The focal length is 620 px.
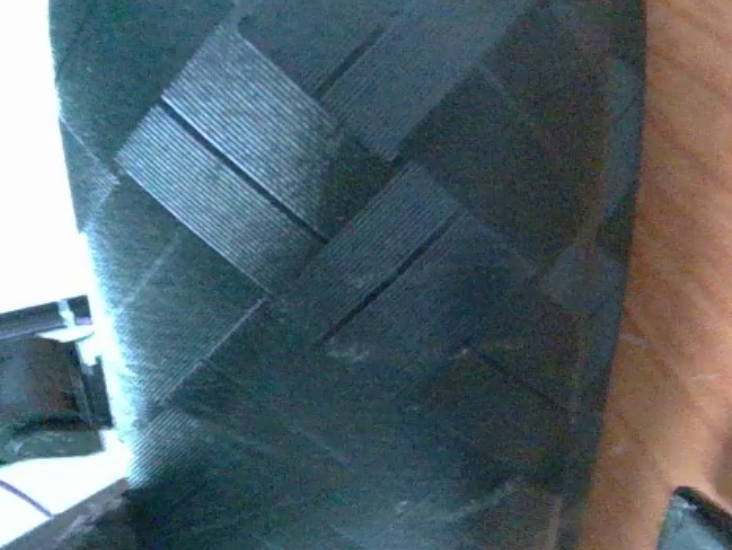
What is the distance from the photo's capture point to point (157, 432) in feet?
0.27

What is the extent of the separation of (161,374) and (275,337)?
0.051 feet

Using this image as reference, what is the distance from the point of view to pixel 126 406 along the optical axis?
8.1 cm

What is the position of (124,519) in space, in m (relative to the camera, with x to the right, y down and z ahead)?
(-0.034, 0.034, 0.086)

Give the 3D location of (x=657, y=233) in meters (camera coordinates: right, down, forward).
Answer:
(0.045, -0.006, 0.092)

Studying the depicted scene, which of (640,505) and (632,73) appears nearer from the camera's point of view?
(632,73)

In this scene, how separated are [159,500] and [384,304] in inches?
1.61

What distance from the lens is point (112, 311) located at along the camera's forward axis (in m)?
0.08

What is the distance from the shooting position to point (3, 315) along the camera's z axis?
74.7 centimetres

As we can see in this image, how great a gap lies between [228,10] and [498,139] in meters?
0.04

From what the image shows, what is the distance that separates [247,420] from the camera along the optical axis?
7.9cm

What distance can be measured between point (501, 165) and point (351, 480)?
0.148 feet

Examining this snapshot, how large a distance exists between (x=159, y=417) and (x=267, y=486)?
1.7 centimetres

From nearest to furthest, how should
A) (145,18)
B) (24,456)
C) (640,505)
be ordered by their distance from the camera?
1. (145,18)
2. (640,505)
3. (24,456)

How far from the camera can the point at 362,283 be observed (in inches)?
3.08

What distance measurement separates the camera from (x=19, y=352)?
0.45 m

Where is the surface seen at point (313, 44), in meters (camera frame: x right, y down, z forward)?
(-0.006, -0.026, 0.071)

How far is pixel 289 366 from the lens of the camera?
0.08m

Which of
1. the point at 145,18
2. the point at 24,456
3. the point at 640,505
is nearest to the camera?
the point at 145,18

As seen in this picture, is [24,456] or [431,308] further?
[24,456]

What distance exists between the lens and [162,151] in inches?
2.90
